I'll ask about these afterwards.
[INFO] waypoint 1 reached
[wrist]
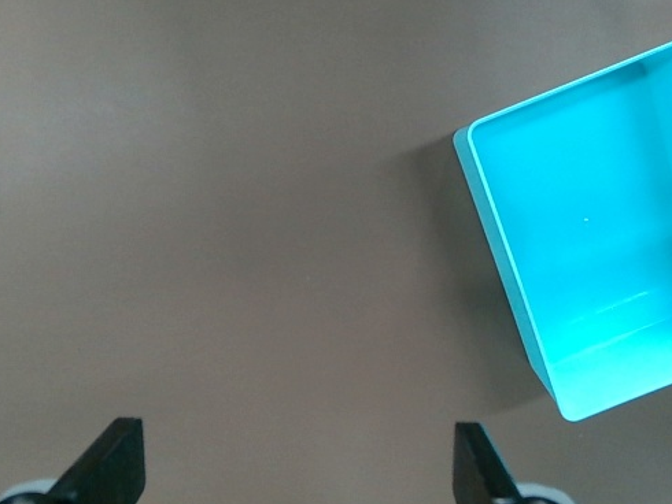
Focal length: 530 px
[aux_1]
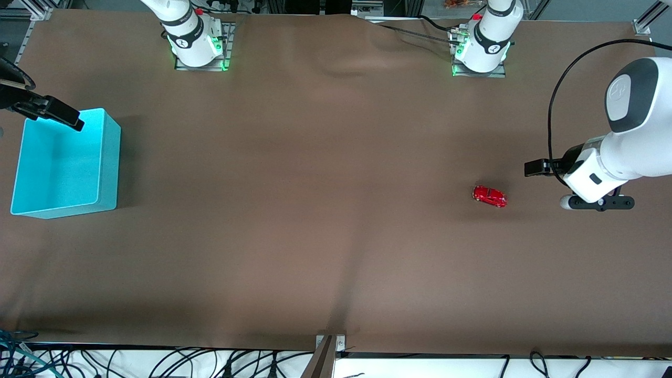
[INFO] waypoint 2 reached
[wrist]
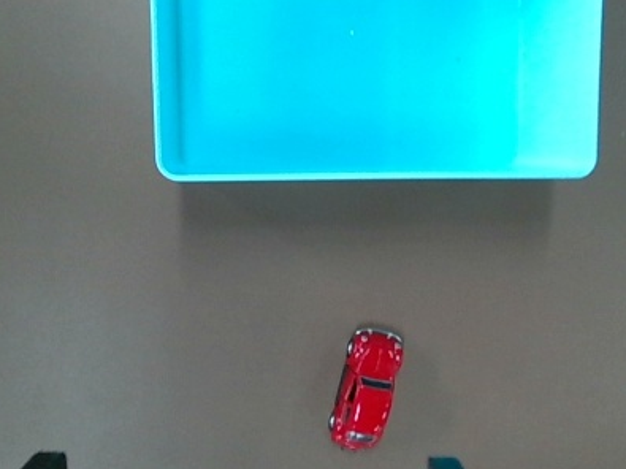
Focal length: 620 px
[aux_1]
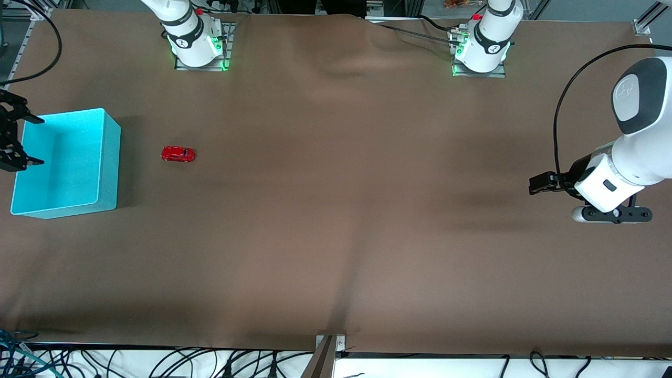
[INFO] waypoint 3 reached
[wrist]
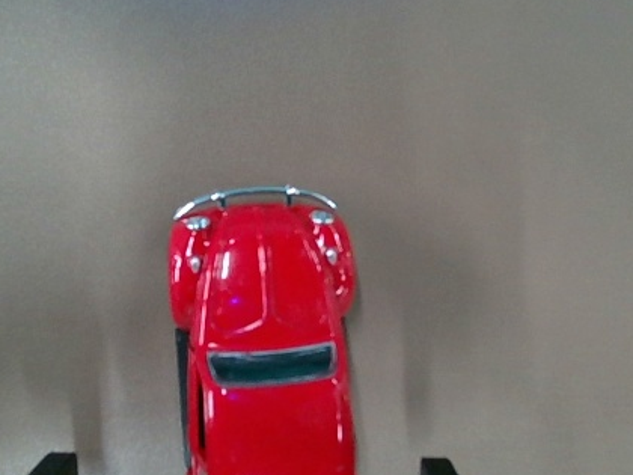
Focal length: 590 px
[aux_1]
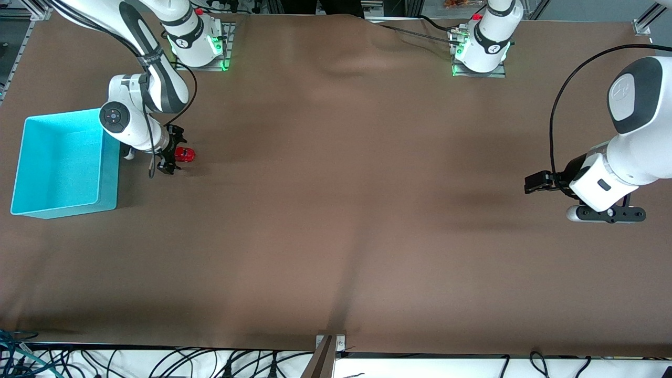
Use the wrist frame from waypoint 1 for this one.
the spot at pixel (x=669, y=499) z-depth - 0.584m
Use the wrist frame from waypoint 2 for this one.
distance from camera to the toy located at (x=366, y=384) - 0.509m
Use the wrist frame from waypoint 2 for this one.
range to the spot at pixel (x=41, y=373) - 0.487m
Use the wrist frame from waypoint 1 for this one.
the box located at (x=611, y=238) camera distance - 0.542m
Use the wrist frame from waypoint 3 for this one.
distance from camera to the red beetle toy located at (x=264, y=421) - 0.128m
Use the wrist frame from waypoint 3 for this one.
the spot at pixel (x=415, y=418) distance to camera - 0.176m
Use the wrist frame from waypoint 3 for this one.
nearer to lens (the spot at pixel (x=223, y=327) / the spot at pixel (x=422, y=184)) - the spot at pixel (x=223, y=327)
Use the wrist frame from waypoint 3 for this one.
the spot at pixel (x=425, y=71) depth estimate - 0.173m
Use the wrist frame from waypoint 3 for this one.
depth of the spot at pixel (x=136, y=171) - 0.159m
